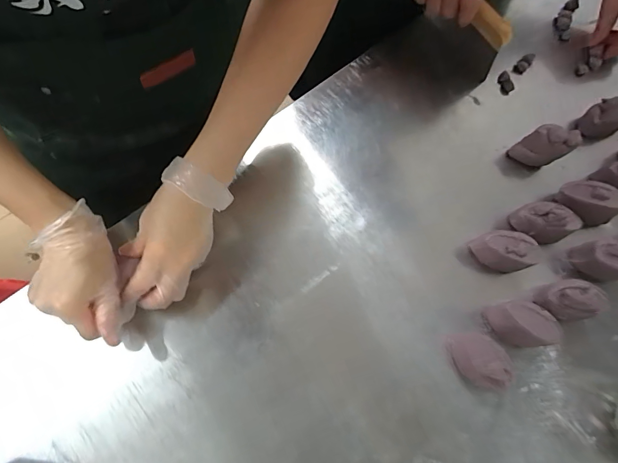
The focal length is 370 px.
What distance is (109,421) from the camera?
36.9 centimetres

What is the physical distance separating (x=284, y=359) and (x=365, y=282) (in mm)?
130

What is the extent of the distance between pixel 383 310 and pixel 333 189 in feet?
0.526

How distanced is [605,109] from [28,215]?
711mm

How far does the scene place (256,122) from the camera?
359mm

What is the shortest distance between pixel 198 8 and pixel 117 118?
15.0 centimetres

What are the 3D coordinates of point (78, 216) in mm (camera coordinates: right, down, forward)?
(-222, -14, 338)

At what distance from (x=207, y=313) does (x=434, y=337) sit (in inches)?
10.30

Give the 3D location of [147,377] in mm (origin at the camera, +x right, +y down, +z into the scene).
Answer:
(-175, 158, 386)

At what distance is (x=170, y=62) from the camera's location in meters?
0.382

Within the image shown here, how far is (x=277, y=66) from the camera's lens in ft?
1.085

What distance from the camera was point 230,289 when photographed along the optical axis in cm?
42.9

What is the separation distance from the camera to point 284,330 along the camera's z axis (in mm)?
421

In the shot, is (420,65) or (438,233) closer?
(438,233)

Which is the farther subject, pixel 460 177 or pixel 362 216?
pixel 460 177

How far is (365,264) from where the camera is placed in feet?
1.504

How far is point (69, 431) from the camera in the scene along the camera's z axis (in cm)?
36.1

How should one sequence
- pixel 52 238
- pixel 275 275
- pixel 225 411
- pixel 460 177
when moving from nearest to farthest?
pixel 52 238, pixel 225 411, pixel 275 275, pixel 460 177

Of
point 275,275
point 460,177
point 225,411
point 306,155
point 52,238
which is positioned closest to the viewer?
point 52,238

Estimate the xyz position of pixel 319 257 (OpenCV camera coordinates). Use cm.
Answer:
(1.1, 3.1, 44.9)

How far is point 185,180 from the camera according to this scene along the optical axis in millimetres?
351

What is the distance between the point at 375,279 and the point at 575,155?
351 millimetres

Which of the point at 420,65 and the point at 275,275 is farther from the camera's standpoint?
the point at 420,65
